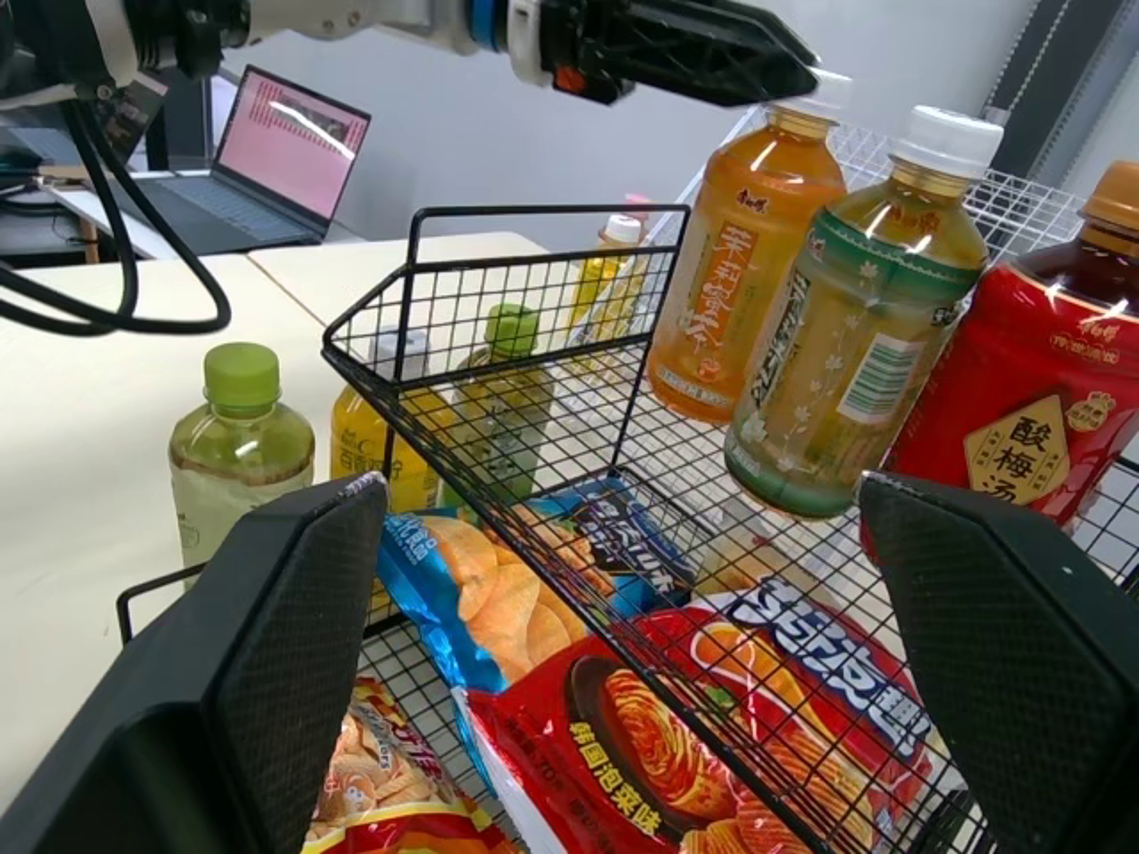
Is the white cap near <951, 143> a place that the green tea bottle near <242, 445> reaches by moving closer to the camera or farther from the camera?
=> closer
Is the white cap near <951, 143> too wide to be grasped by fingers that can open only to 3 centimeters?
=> no
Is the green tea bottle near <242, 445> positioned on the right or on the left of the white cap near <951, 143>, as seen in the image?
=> left
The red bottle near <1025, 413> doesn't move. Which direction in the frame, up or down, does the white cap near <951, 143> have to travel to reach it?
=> down
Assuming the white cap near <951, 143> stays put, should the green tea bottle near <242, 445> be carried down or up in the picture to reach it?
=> up
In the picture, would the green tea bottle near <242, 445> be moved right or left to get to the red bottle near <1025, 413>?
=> right
